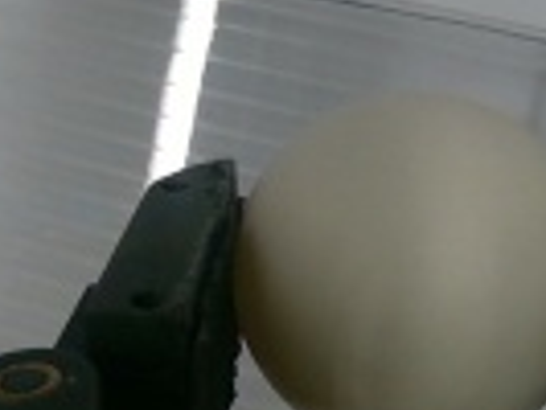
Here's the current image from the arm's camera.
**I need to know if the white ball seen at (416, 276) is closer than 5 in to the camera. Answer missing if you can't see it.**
yes

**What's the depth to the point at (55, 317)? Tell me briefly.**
The point at (55, 317) has a depth from the camera of 12.2 in.

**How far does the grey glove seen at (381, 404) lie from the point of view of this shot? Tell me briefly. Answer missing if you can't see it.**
missing

